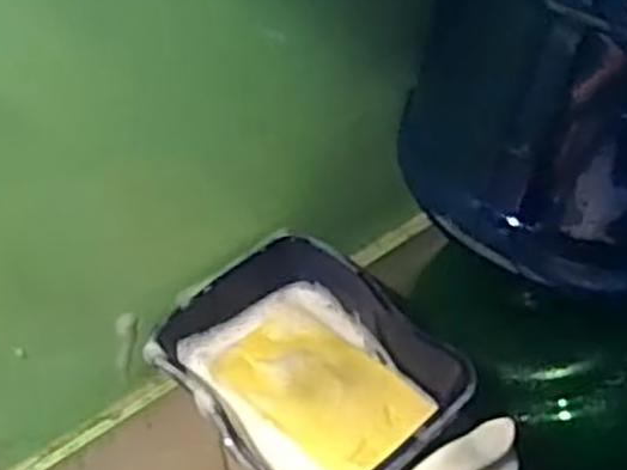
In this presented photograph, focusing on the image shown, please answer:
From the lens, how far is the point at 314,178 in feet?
2.362

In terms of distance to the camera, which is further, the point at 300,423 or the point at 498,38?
the point at 300,423

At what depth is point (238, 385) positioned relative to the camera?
682 mm

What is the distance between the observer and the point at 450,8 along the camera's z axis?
0.602 meters

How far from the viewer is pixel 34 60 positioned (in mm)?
503

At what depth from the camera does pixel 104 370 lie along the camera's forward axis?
701mm

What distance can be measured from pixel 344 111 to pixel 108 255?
210mm

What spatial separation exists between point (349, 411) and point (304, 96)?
0.770 feet

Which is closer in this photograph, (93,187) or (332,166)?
(93,187)

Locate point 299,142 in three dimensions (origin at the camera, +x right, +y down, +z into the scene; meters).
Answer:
(-0.011, -0.071, 0.688)

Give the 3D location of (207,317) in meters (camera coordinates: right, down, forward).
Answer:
(-0.083, 0.064, 0.714)

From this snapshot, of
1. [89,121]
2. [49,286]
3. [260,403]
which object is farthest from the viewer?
[260,403]

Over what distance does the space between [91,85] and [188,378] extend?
231 millimetres

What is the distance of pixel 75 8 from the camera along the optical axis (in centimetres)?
50.6

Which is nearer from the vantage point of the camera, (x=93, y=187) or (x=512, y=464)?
(x=93, y=187)

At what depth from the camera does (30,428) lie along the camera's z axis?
2.254ft

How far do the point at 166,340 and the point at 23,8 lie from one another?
0.954 feet

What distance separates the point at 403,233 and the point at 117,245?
30.0 cm

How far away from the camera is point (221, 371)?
0.693m

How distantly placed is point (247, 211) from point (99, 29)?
0.716ft

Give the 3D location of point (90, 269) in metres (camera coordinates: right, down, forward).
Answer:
(-0.157, 0.024, 0.633)

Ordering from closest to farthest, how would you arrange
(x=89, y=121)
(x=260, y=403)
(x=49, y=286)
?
(x=89, y=121) → (x=49, y=286) → (x=260, y=403)

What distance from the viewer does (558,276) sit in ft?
2.044
